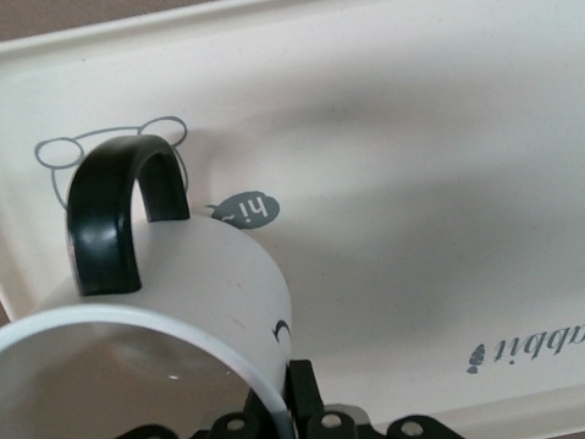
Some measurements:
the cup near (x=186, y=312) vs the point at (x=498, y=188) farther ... The point at (x=498, y=188).
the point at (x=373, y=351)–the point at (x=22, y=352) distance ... 5.6 inches.
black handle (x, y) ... (x=119, y=210)
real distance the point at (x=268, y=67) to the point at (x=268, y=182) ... 1.8 inches.
